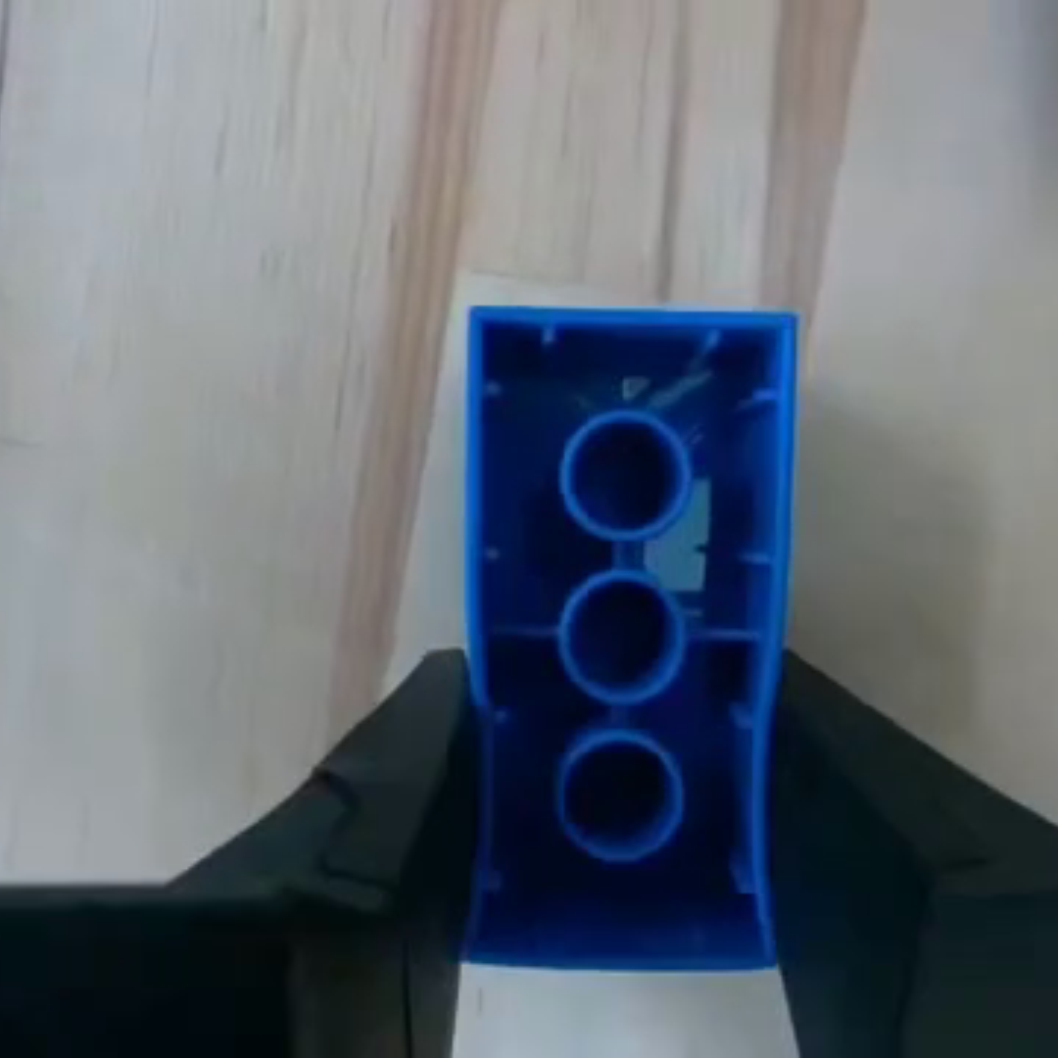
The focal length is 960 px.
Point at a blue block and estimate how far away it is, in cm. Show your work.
Pixel: (630, 398)
Endpoints: (628, 968), (632, 313)
Size in pixels = √((632 - 628)² + (968 - 313)²) = 655 px
True size ≈ 6.1 cm
Depth = focal length × true size / size in pixels = 960 × 6.1 / 655 = 8.9 cm
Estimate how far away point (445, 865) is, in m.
0.080
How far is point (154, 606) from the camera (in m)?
0.117
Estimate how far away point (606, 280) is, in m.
0.115
